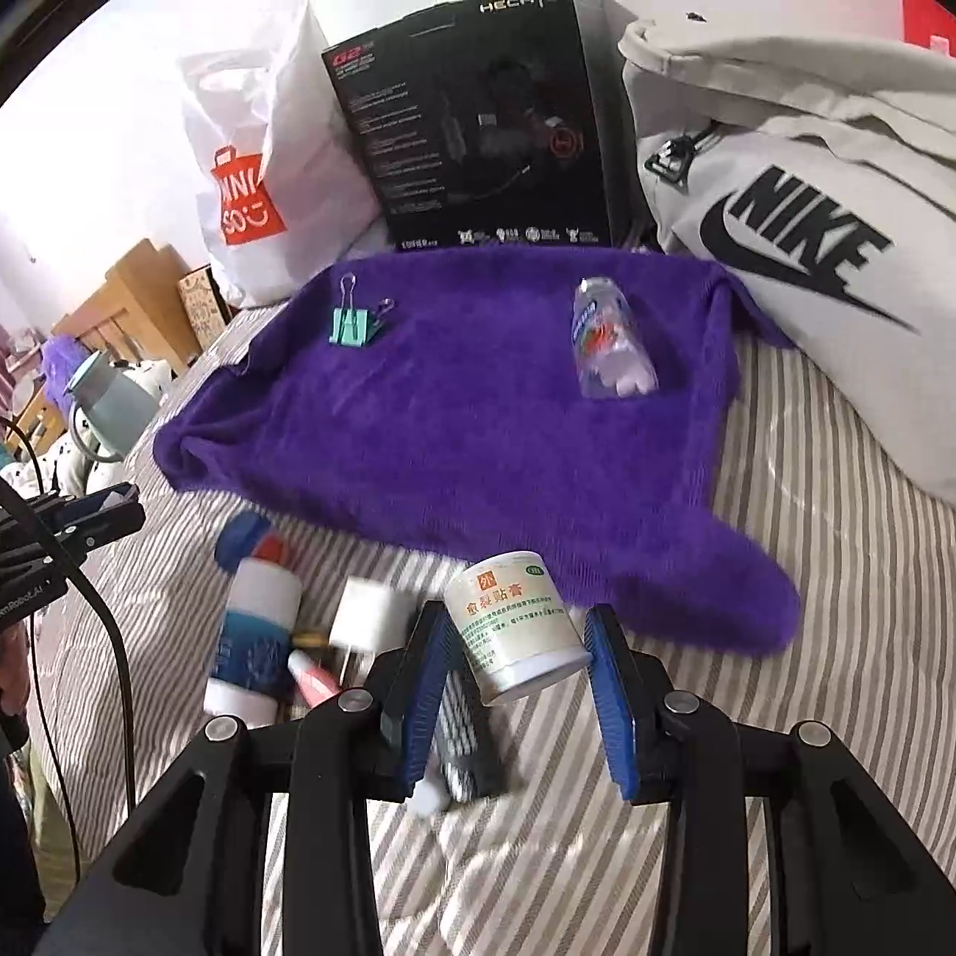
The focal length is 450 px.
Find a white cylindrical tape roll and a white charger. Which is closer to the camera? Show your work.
White cylindrical tape roll: at (518, 626), depth ≈ 10.4 cm
White charger: at (367, 618), depth ≈ 16.7 cm
Compare the depths: 10.4 < 16.7
Closer: white cylindrical tape roll
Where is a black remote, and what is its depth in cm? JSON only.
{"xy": [466, 729], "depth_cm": 15.0}
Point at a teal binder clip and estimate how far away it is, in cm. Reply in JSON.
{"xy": [356, 323], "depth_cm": 30.0}
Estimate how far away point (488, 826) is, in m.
0.136
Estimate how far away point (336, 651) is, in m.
0.184
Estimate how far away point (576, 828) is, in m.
0.130
